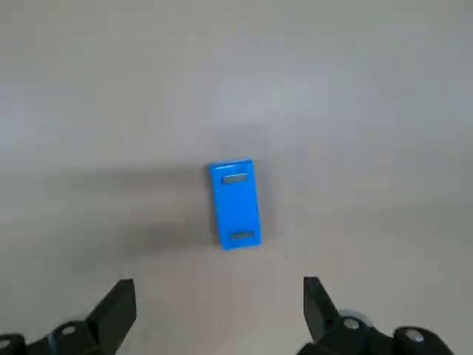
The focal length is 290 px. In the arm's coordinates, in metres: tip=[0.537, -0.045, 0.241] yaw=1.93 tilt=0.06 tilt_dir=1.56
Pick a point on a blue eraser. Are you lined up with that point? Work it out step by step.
Blue eraser: pixel (236, 204)
Where the gripper would land: (222, 200)
Error right in the image ≈ 0.017 m
Error up in the image ≈ -0.006 m
Image right, in the arm's axes = (cos(yaw), sin(yaw)) = (cos(1.93), sin(1.93)) = (-0.352, 0.936)
Image up, in the arm's axes = (-sin(yaw), cos(yaw)) = (-0.936, -0.352)
Move = error right · image right + error up · image up = 0.017 · (-0.352, 0.936) + (-0.006) · (-0.936, -0.352) = (0.000, 0.018) m
Target = tip + move = (0.537, -0.045) + (0.000, 0.018) = (0.537, -0.027) m
Length of the move = √(0.000² + 0.018²) = 0.018 m
Lined up (within 0.02 m)? 0.018 < 0.02, so yes
